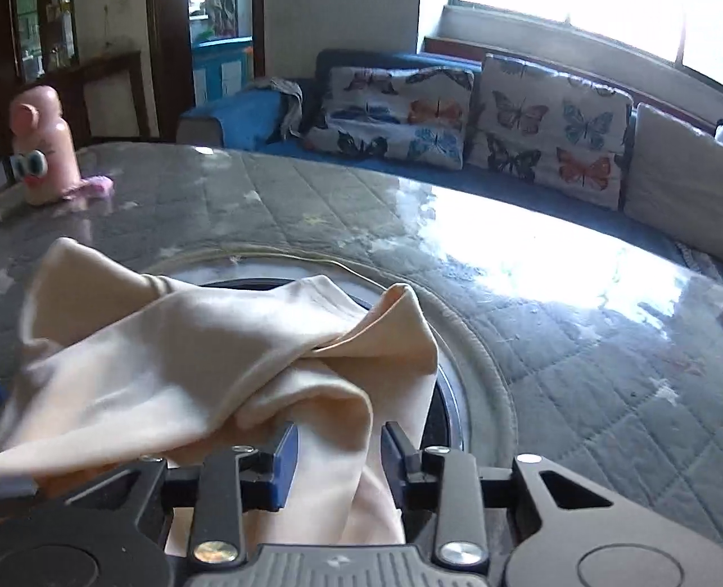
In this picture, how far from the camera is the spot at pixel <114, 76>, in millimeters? The spot at pixel <114, 76> has a depth from the camera of 2157 millimeters.
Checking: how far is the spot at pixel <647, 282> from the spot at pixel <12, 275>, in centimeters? Taking depth into account, the spot at pixel <647, 282> and the spot at pixel <12, 275> are 59.4 centimeters apart.
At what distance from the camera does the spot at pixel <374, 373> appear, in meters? The range from the camera to the spot at pixel <374, 373> is 0.206 meters.
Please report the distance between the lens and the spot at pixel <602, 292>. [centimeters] From the lens, the spot at pixel <602, 292> is about 30.9 centimeters away.
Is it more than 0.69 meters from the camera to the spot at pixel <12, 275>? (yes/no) No.
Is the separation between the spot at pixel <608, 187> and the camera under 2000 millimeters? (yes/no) Yes.
